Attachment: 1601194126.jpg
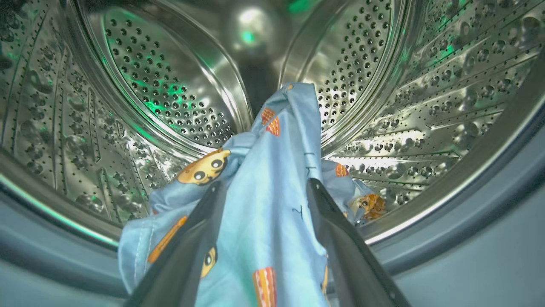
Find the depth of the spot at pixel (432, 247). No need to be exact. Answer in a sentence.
The spot at pixel (432, 247) has a depth from the camera of 14 centimetres.
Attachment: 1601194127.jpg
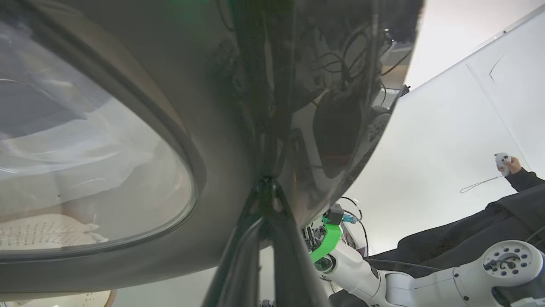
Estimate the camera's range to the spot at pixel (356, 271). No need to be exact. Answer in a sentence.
The distance between the camera and the spot at pixel (356, 271) comes out to 37 centimetres.
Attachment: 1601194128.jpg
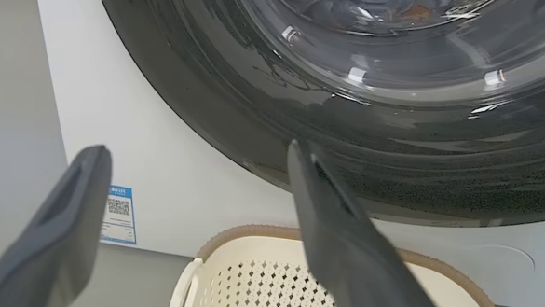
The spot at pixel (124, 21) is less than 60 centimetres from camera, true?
Yes.
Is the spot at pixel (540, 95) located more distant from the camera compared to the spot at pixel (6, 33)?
No.
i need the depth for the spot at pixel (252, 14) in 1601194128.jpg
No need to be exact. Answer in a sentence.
From where the picture was taken, the spot at pixel (252, 14) in 1601194128.jpg is about 35 centimetres away.
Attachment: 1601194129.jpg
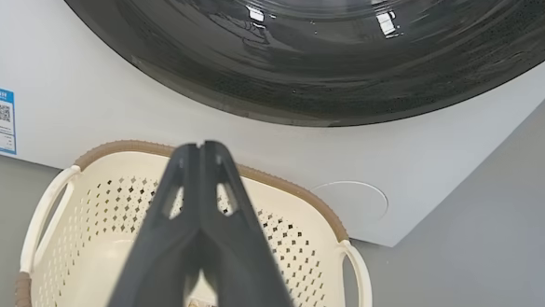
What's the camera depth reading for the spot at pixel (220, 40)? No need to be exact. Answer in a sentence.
The spot at pixel (220, 40) appears at a camera distance of 36 centimetres.
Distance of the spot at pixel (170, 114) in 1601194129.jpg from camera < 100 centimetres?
Yes.
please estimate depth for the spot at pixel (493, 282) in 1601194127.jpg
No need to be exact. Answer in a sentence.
The spot at pixel (493, 282) in 1601194127.jpg appears at a camera distance of 28 centimetres.
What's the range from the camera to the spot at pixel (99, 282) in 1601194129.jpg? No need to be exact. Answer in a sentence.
Relative to the camera, the spot at pixel (99, 282) in 1601194129.jpg sits at a depth of 48 centimetres.
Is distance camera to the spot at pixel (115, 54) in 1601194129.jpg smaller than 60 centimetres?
Yes.
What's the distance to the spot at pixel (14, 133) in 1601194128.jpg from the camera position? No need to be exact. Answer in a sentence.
In camera coordinates, the spot at pixel (14, 133) in 1601194128.jpg has a depth of 65 centimetres.
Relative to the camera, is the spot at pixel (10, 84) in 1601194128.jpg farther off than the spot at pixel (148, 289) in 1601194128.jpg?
Yes.
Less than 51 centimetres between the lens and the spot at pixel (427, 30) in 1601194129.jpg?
Yes.
